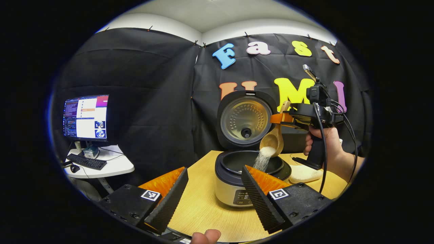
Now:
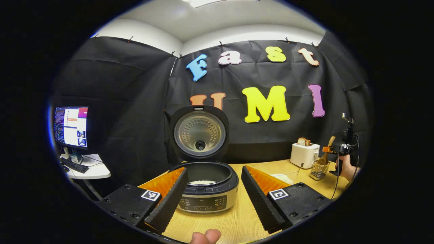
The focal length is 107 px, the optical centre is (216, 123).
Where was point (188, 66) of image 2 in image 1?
[214, 54]
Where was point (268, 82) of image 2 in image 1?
[298, 74]
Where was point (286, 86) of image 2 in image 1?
[314, 79]
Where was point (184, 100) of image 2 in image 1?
[213, 87]
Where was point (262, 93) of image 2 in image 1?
[293, 84]
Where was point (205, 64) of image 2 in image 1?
[233, 52]
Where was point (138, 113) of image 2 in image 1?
[164, 100]
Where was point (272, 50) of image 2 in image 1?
[298, 44]
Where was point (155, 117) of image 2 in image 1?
[182, 104]
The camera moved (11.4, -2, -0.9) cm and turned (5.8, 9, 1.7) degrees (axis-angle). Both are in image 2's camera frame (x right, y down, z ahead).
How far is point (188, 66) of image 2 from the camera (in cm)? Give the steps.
Same point in image 1: (214, 54)
Lens distortion: too large to triangulate
Depth by eye ~ 99.1 cm
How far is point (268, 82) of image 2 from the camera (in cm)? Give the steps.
Same point in image 1: (298, 74)
Lens distortion: too large to triangulate
Depth by eye ~ 69.0 cm
